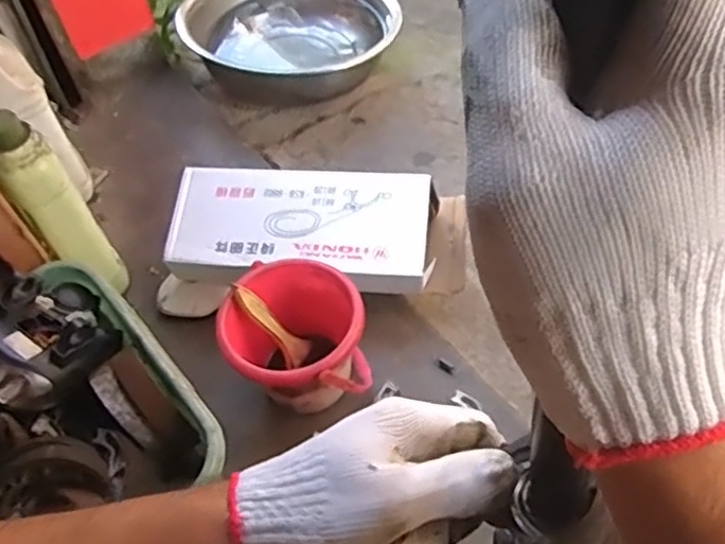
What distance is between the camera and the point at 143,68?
1.201m

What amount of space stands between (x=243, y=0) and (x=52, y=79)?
37.3 centimetres

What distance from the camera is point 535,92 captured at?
15.4 centimetres

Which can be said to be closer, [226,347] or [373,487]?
[373,487]

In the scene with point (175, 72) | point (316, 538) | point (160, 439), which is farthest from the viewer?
point (175, 72)

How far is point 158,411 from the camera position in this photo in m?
0.656

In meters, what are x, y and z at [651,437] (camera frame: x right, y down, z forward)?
(0.067, 0.039, 0.155)

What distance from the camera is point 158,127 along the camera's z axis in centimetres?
106.7

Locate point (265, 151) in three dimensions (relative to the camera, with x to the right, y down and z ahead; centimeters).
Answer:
(-15.0, -18.5, 110.1)

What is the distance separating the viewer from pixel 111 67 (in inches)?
45.53

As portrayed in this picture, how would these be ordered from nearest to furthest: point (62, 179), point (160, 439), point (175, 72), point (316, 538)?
point (316, 538) → point (160, 439) → point (62, 179) → point (175, 72)

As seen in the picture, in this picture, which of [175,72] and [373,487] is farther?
[175,72]

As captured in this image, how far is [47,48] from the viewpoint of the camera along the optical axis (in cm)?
108.7

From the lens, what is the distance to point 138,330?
2.297ft

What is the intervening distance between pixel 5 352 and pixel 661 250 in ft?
2.168

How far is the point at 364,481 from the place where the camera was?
282 mm

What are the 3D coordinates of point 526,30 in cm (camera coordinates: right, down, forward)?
(3.7, -5.4, 16.0)

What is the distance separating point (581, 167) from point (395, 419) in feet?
0.619

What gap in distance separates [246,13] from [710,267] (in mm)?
1281

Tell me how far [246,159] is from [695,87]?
0.978 meters

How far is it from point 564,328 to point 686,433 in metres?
0.037

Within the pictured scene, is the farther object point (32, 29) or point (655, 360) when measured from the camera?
point (32, 29)

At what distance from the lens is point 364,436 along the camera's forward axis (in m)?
0.302
